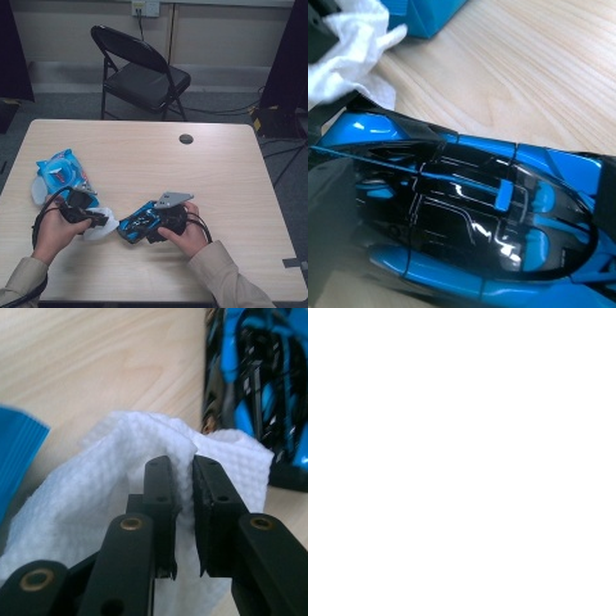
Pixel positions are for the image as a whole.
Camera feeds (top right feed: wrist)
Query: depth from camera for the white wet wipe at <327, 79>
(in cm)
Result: 13 centimeters
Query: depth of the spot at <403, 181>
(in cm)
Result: 10 centimeters
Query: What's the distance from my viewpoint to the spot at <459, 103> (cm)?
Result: 17 centimeters
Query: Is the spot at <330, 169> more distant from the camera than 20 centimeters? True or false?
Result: false
